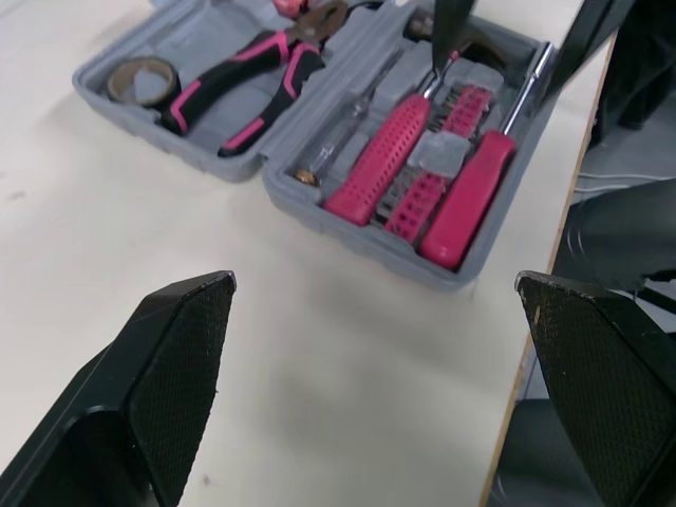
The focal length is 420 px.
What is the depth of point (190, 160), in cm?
22.6
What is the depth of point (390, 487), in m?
0.17
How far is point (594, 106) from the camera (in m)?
0.29
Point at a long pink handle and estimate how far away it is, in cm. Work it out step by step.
Location: (466, 201)
Edges: (451, 188), (487, 208)
Span in pixels = sqrt((487 - 451)**2 + (208 - 188)**2) = 41 px
Real span ~ 2.1 cm
Distance = focal length * real span / span in pixels = 420 * 2.1 / 41 = 21.5 cm
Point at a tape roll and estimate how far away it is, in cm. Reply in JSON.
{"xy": [143, 79], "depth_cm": 24.9}
